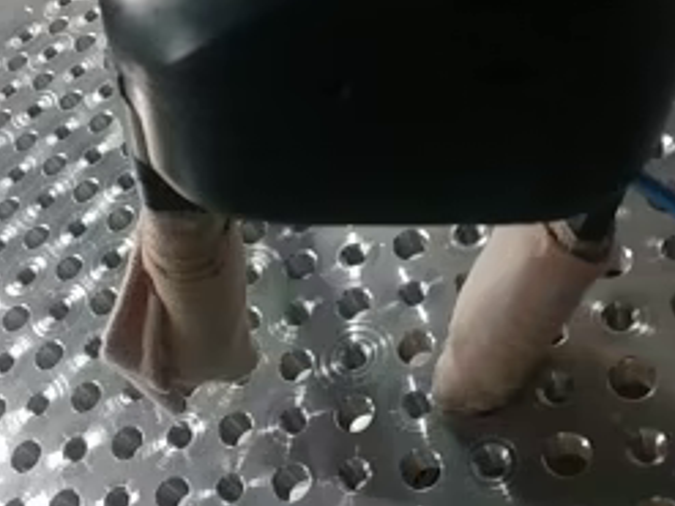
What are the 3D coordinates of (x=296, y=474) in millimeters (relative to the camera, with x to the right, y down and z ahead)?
(-9, 47, 175)

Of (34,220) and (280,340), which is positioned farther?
(34,220)

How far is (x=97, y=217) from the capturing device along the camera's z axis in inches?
9.54

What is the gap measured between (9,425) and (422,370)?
0.108 meters

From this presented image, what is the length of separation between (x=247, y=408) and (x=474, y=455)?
54 mm

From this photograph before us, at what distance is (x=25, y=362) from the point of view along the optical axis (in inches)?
8.63

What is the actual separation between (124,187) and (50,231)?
0.026m

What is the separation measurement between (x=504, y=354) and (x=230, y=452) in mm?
72

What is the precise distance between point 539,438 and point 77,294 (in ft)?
0.432

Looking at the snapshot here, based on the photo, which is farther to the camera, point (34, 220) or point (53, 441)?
point (34, 220)

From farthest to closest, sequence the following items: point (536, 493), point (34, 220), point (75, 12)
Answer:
point (75, 12), point (34, 220), point (536, 493)

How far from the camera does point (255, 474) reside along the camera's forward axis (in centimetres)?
17.8

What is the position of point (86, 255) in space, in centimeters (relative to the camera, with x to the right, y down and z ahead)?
(-7.2, 0.1, 23.5)

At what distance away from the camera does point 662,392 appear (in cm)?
15.9

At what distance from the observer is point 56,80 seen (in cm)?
28.8

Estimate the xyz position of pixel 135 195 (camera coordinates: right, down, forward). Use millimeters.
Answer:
(-59, -17, 243)

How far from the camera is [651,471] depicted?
151 millimetres

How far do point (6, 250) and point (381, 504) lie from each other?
0.145 metres

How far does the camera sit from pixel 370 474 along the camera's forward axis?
169 millimetres

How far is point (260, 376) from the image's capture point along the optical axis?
19.2 centimetres

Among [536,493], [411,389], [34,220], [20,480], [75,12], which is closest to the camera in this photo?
[536,493]

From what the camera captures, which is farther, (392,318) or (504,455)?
(392,318)

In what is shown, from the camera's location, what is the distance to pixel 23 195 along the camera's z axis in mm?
259
